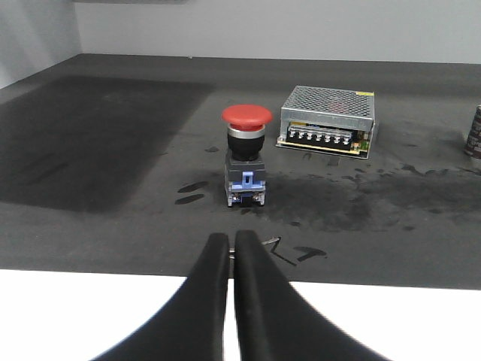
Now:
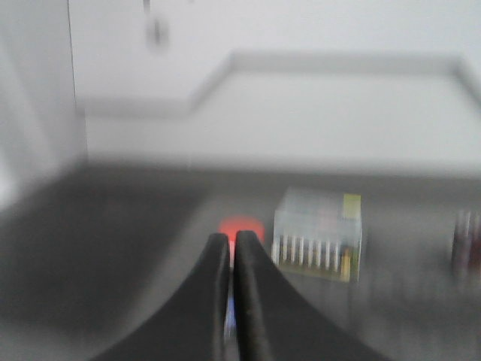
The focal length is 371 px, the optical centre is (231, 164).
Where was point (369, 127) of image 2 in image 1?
[387, 15]
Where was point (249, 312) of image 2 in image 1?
on the gripper
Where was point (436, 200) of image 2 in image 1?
[452, 91]
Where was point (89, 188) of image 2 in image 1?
[85, 78]
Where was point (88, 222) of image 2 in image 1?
[86, 108]
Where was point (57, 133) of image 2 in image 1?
[45, 18]
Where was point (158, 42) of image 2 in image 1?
out of view
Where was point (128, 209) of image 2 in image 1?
[128, 97]
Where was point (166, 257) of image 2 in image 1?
[169, 139]
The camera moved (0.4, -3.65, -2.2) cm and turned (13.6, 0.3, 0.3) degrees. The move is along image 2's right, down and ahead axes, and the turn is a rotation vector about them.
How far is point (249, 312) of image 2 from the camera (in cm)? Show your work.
In image 1: it moves with the camera, so can't triangulate
Depth by eye ≈ 8.3 cm
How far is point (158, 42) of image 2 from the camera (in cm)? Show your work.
In image 1: out of view, so can't triangulate
Depth by eye ≈ 84.7 cm
